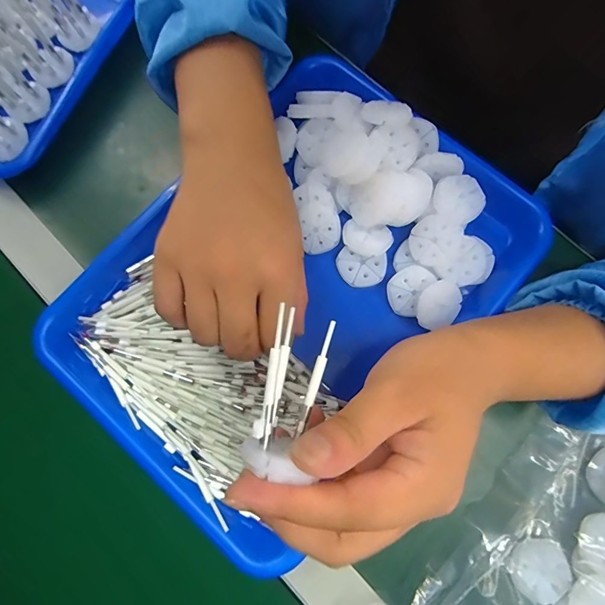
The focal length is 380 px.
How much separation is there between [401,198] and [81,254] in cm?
26.2

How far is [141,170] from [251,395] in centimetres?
22.0

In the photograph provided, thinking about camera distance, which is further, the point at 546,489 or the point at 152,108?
the point at 152,108

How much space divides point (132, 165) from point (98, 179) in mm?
32

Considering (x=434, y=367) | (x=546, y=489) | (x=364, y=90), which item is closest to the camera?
(x=434, y=367)

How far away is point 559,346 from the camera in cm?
21.0

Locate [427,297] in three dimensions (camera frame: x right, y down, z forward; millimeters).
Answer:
(91, -4, 274)

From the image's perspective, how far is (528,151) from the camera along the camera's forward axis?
1.023ft

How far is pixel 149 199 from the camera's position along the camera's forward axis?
0.328 metres

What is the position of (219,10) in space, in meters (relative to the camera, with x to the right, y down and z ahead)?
(-0.050, -0.176, 0.227)

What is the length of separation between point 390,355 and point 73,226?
0.281m

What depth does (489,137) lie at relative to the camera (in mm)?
321

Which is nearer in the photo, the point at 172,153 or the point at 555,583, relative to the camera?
the point at 555,583

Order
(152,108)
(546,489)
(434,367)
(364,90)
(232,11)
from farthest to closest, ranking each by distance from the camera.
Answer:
(152,108) → (364,90) → (546,489) → (232,11) → (434,367)

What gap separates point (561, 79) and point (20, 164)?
42.6cm

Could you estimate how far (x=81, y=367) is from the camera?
0.922 feet

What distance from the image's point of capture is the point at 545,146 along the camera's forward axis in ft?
0.996

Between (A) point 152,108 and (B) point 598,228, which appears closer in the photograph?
(B) point 598,228

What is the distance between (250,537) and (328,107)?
318 millimetres

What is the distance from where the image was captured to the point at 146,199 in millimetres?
327

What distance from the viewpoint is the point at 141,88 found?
13.79 inches

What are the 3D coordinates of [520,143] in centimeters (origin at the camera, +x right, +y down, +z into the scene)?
(18.1, -13.2, 31.2)

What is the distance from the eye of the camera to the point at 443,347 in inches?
7.55
